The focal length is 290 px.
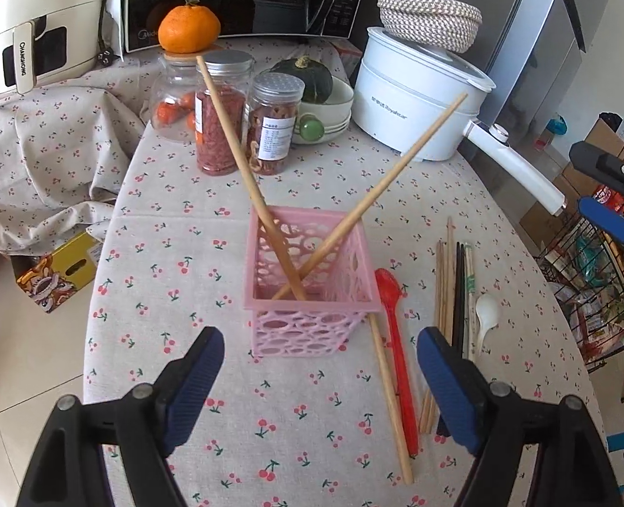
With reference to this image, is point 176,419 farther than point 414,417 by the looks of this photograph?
No

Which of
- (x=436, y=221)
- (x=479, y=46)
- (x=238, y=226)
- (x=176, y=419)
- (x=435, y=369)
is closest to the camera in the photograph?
(x=176, y=419)

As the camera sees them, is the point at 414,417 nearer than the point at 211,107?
Yes

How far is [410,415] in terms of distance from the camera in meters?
0.21

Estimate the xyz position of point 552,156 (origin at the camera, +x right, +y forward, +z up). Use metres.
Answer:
(2.147, 1.828, 0.878)

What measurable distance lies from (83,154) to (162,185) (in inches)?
9.64

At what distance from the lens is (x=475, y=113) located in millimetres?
378

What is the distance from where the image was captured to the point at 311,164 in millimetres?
385

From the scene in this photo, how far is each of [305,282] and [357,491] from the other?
0.19 meters

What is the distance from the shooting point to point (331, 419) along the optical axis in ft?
0.67

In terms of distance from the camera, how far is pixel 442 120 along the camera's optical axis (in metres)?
0.16

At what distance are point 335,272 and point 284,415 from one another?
0.12 meters

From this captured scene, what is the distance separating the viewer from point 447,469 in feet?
0.60

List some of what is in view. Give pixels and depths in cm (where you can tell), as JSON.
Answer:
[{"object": "basket stand jars", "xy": [215, 140], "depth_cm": 29.4}, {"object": "white electric pot", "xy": [417, 95], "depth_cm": 35.5}, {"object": "air fryer", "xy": [33, 28]}, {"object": "loose wooden chopstick", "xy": [391, 404], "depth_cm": 21.4}, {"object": "pink perforated basket", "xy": [312, 284]}, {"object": "white spoon", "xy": [485, 317], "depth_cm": 27.7}]

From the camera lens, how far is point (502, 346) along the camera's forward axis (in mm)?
270

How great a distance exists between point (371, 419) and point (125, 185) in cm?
36.7

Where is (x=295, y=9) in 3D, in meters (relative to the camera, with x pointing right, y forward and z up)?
(-0.033, 0.394, 0.447)

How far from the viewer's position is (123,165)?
42.8 cm
